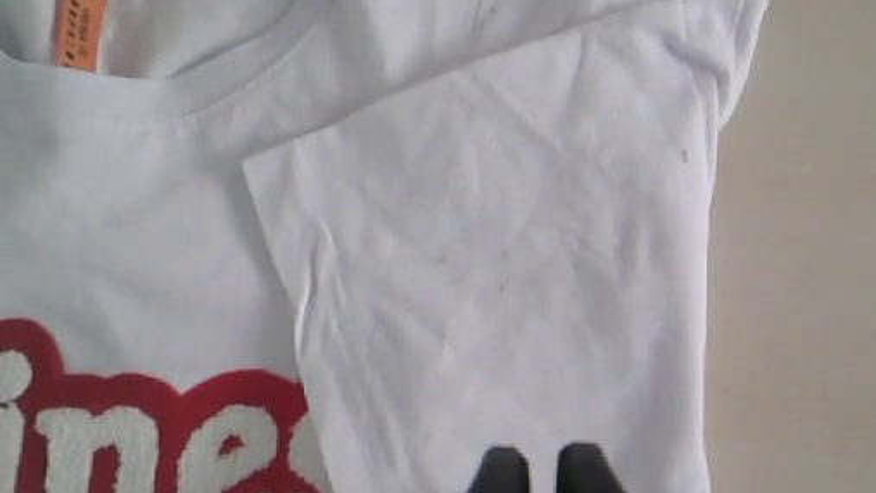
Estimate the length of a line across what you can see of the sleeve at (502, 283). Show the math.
Real size ≈ 14.5 cm
Opposite edges: (280, 275), (706, 291)
Size in pixels = √((706 - 280)² + (291 - 275)²) = 426 px
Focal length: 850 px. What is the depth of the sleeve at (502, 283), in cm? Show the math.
Distance from the camera = focal length · real size / size in pixels = 850 · 14.5 / 426 = 28.9 cm
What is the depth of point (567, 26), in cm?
30.4
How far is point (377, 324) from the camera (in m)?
0.286
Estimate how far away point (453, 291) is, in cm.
28.6
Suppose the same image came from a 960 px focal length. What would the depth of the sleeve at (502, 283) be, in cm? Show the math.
Distance from the camera = focal length · real size / size in pixels = 960 · 14.5 / 426 = 32.7 cm
